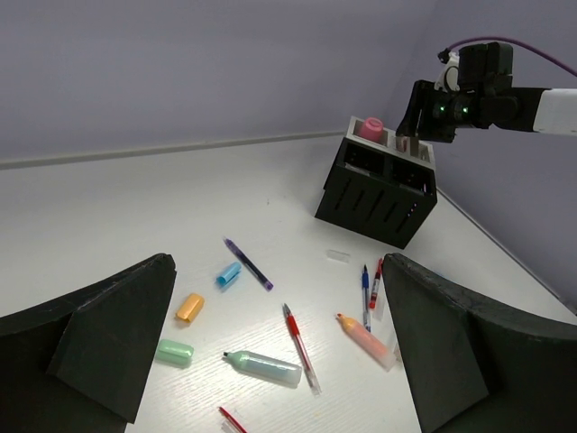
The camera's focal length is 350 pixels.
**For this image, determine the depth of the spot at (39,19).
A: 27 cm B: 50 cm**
B

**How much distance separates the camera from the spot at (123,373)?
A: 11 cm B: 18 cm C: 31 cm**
A

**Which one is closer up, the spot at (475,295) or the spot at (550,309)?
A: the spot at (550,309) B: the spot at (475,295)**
B

